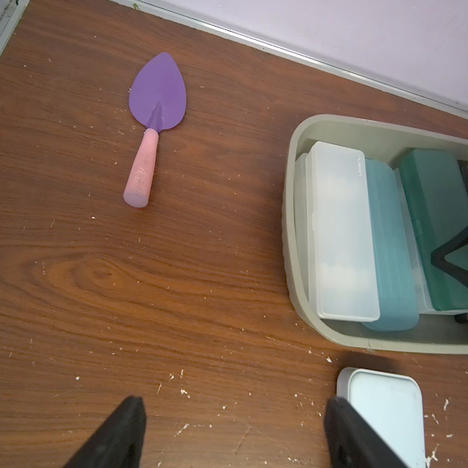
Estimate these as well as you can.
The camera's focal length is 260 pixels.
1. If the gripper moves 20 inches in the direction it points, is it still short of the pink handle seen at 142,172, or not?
no
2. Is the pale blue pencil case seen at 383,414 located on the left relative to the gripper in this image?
no
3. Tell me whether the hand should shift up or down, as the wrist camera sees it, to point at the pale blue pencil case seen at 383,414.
down
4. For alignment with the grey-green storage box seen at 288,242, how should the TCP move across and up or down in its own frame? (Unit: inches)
2.2 to the right, 1.3 down
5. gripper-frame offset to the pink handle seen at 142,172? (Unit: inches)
4.1 to the left, 1.0 up, 9.3 forward
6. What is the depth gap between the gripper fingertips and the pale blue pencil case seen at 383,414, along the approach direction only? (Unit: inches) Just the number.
4.3
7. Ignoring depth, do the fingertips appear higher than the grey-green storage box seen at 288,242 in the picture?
no
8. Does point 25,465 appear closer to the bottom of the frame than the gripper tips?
yes
